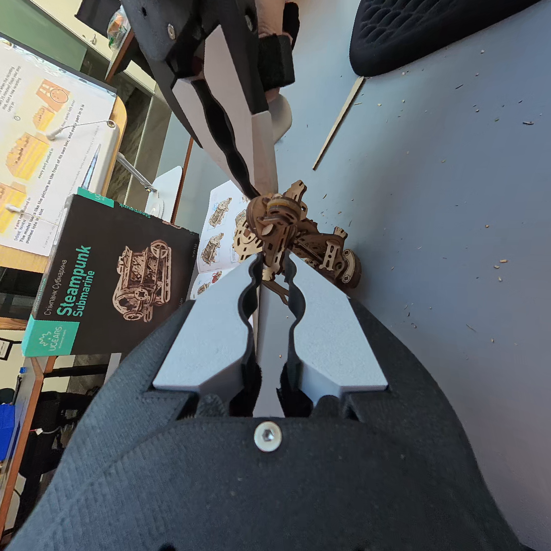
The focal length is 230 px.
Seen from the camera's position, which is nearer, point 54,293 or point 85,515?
point 85,515

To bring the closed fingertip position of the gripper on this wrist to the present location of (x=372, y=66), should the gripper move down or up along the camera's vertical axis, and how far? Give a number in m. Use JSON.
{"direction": "up", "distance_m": 0.196}

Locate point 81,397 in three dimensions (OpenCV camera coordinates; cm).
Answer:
(-126.1, 79.2, 150.3)

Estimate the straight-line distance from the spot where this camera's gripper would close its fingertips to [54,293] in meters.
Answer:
0.275

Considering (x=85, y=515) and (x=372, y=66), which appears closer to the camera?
(x=85, y=515)

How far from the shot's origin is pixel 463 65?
0.616ft

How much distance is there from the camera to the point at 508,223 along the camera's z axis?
5.94 inches

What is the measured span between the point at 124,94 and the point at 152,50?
589.6cm

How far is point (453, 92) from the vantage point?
0.189m

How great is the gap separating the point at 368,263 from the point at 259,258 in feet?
0.397

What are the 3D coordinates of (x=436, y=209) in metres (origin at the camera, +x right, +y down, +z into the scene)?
(0.125, -0.051, 0.179)

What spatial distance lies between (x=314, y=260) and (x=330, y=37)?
1.041 feet

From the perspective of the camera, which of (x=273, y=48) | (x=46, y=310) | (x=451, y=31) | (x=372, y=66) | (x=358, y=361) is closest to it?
(x=358, y=361)

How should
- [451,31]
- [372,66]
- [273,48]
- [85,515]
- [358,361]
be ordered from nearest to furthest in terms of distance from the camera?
[85,515] < [358,361] < [273,48] < [451,31] < [372,66]

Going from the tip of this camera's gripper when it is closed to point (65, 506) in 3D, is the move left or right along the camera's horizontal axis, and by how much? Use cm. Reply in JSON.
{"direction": "left", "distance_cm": 3.9}

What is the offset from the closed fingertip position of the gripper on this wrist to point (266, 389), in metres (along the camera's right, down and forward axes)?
(-0.009, 0.135, 0.092)

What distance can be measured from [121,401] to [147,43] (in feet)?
0.667

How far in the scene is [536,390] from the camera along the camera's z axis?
129mm

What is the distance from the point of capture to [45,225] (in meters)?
0.358

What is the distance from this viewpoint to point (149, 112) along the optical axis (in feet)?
12.382

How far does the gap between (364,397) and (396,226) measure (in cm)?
17.2

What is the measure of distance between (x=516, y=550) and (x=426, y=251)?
0.559ft

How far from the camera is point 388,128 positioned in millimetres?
218

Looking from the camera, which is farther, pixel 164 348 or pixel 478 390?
pixel 478 390

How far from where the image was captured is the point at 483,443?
0.137 meters

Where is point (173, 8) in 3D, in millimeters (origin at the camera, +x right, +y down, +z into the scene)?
(-54, -141, 122)

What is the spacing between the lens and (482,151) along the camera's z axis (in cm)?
16.8
